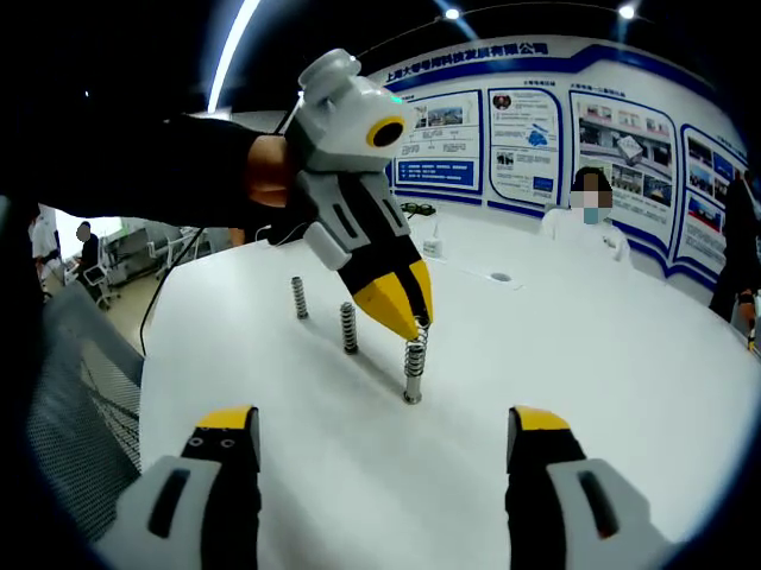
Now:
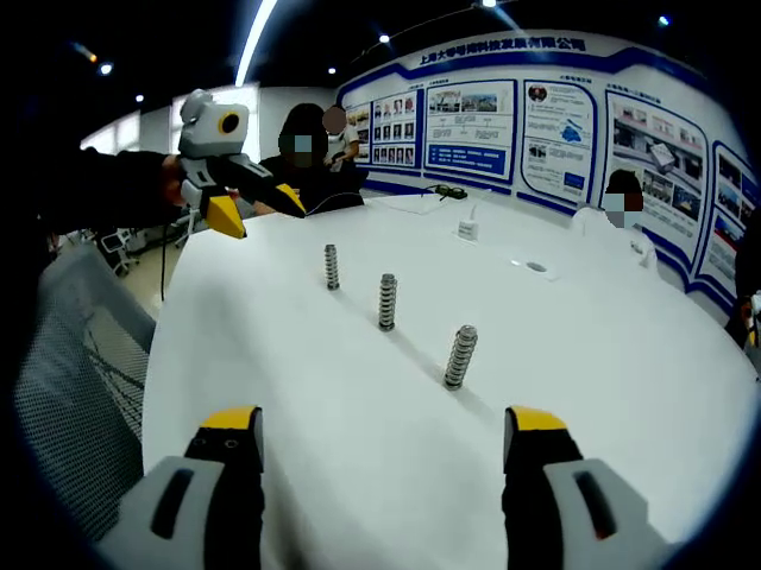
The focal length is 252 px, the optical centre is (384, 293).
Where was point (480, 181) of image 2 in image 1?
[451, 193]
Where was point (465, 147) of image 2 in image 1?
[434, 162]
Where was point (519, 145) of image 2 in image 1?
[486, 155]
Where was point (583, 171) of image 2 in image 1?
[551, 173]
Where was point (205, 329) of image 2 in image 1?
[188, 362]
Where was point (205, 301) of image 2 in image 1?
[186, 335]
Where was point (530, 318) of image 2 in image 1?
[493, 329]
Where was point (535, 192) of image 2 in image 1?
[505, 200]
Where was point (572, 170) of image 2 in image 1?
[540, 173]
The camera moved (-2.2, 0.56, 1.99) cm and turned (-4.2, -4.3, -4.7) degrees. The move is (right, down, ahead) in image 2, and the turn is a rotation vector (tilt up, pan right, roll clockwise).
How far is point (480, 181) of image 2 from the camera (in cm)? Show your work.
In image 1: (451, 193)
Lens distortion: too large to triangulate
Estimated depth ≈ 217.3 cm
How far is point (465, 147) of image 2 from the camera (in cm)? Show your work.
In image 1: (434, 162)
Lens distortion: too large to triangulate
Estimated depth ≈ 214.8 cm
